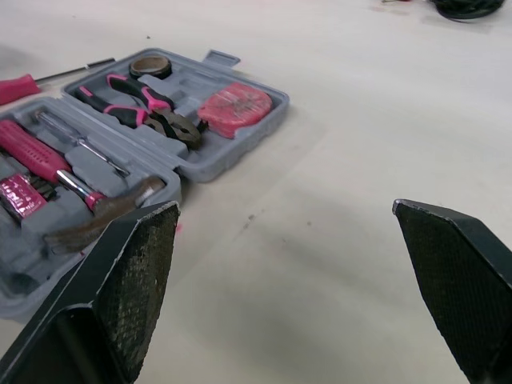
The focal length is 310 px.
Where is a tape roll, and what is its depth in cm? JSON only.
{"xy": [155, 66], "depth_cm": 32.9}
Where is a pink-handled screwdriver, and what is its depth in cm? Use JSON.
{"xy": [43, 162], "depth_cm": 22.7}
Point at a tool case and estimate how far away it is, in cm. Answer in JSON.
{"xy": [30, 270], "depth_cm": 17.9}
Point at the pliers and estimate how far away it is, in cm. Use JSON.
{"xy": [173, 126], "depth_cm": 25.8}
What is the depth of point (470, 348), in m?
0.067
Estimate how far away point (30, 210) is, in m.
0.198
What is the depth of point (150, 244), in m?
0.078
